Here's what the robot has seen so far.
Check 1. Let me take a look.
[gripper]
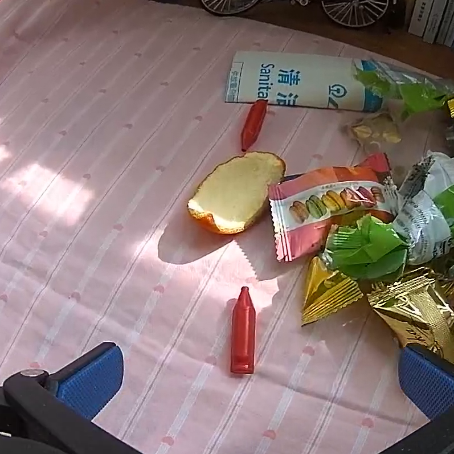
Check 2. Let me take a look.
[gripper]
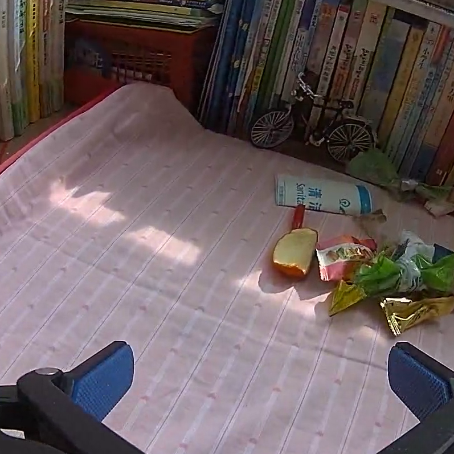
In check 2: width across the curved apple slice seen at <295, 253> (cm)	4
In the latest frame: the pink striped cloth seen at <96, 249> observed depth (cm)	40
